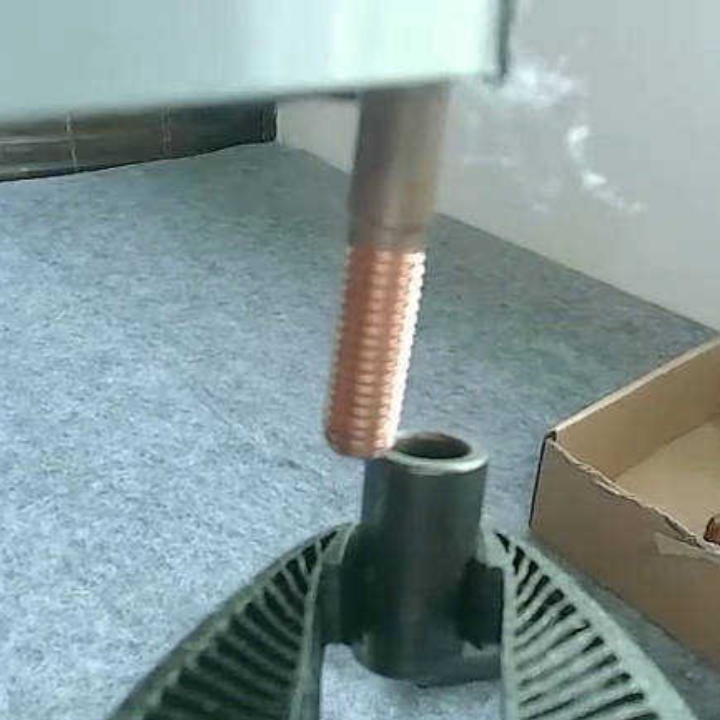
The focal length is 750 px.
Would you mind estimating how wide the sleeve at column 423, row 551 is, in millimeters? 21 mm
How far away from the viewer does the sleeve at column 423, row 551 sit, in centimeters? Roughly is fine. 11 cm
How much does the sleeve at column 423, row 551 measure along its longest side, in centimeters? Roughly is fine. 4 cm
